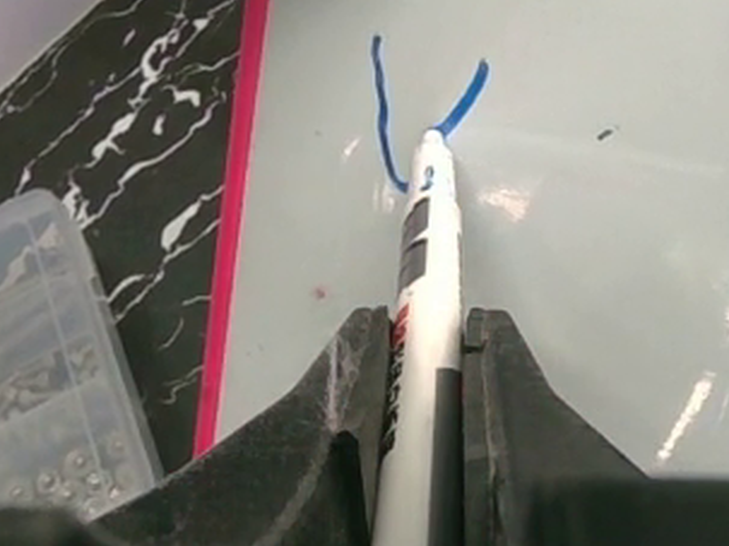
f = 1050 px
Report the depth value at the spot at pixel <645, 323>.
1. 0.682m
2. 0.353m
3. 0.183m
3
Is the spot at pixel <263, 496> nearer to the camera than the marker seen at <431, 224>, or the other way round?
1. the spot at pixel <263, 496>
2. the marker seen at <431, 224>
1
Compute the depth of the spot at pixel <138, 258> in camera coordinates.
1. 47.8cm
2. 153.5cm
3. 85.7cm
1
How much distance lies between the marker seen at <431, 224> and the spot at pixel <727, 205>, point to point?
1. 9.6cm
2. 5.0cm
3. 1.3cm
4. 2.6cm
2
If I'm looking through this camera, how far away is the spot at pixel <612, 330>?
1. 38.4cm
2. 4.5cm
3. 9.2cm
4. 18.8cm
4
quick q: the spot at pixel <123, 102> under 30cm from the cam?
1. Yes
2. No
2
